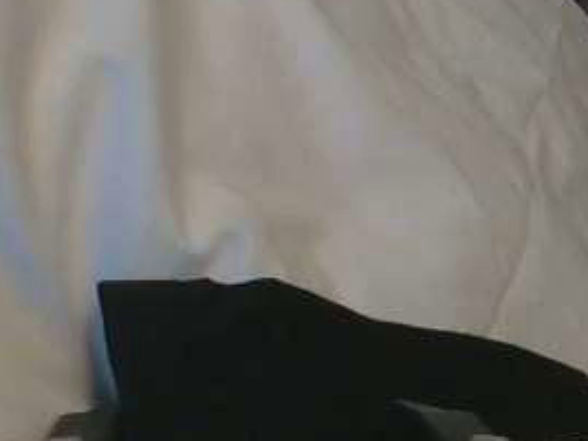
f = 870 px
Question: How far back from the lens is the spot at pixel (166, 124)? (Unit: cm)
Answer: ~25.0 cm

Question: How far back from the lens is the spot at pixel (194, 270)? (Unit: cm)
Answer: ~22.7 cm

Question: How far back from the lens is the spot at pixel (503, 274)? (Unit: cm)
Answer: ~36.3 cm

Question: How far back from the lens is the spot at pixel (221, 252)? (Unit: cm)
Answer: ~23.5 cm

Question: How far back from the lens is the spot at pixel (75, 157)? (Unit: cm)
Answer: ~21.9 cm

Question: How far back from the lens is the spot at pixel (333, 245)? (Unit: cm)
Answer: ~29.0 cm

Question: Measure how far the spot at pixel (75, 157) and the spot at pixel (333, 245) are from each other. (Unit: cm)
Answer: ~10.1 cm

